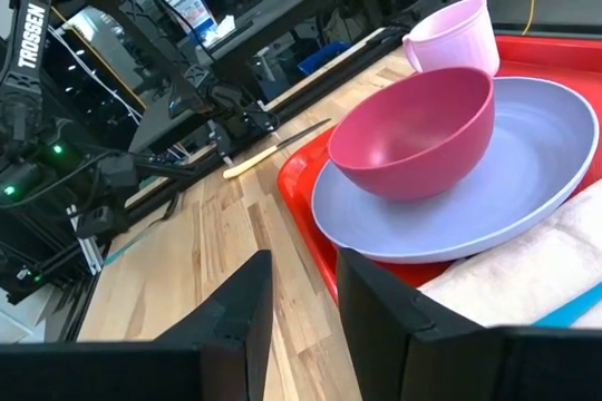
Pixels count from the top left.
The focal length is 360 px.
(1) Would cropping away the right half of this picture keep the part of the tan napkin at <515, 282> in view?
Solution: no
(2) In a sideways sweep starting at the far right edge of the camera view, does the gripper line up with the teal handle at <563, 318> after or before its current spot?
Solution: before
